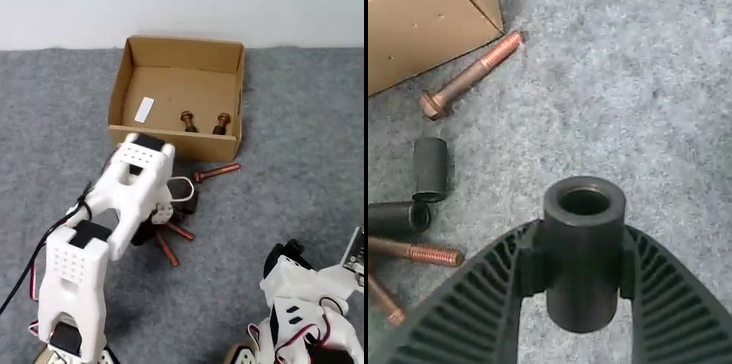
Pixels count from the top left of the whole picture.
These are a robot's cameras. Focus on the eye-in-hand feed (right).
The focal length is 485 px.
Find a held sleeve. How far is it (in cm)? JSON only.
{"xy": [582, 271], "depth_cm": 11.5}
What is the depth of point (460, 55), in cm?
30.7
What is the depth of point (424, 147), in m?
0.274
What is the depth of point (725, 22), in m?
0.259
